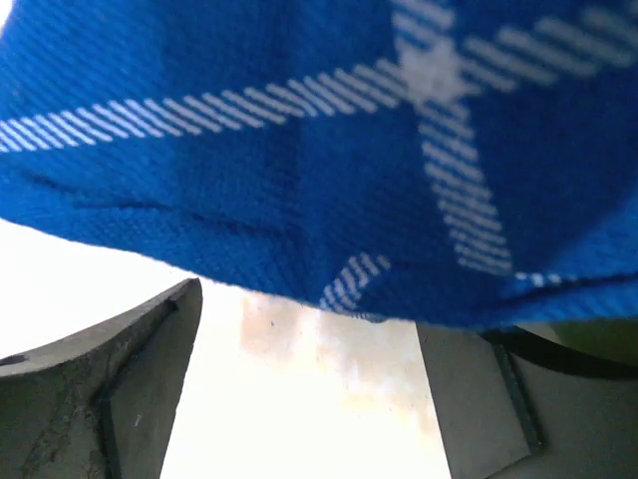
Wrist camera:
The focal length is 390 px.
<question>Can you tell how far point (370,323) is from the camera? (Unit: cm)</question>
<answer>Roughly 19.9 cm.</answer>
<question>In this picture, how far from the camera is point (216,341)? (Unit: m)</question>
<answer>Roughly 0.186 m.</answer>
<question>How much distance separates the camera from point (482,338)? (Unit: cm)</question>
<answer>Roughly 9.4 cm.</answer>
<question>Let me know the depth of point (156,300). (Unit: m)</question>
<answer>Roughly 0.126 m.</answer>
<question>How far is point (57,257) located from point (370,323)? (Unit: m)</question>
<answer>Roughly 0.150 m.</answer>
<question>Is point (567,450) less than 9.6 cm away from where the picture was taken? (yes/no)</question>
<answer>Yes.</answer>
